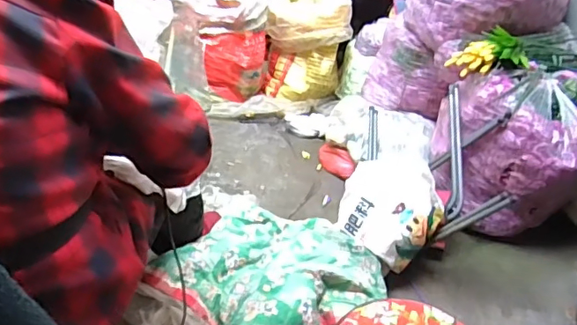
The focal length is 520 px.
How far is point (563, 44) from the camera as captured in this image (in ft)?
5.385

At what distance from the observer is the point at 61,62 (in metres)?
0.555

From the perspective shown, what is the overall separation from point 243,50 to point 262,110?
0.258m

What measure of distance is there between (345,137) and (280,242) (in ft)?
2.513

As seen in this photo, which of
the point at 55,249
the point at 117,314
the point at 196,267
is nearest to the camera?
the point at 55,249

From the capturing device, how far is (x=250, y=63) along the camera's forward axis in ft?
7.042

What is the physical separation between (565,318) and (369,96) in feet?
3.367

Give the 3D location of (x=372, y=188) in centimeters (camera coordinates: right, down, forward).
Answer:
(23.1, 7.0, 140.8)

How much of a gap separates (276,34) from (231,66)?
0.953 feet

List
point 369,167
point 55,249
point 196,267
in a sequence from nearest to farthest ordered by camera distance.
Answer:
1. point 55,249
2. point 196,267
3. point 369,167

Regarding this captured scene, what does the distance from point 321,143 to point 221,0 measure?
757 millimetres

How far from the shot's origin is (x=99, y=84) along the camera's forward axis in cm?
61.0

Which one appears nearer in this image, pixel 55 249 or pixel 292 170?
pixel 55 249

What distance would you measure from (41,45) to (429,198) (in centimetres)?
108.1

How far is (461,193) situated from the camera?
4.899 feet

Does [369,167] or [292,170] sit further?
[292,170]

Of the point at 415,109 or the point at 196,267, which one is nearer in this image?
the point at 196,267

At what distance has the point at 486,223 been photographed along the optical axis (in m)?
1.617

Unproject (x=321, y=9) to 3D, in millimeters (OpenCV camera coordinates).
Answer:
(142, -659, 2202)

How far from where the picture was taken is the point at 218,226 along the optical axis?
140.8 cm

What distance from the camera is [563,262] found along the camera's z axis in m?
1.663

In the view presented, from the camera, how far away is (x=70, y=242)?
64.2 cm

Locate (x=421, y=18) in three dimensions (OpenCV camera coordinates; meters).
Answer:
(0.444, -0.479, 1.687)
